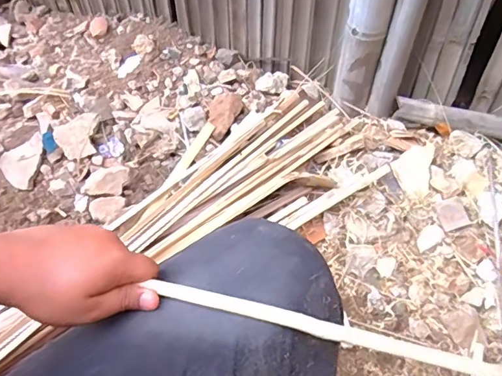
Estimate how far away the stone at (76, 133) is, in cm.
93.4
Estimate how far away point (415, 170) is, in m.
0.869
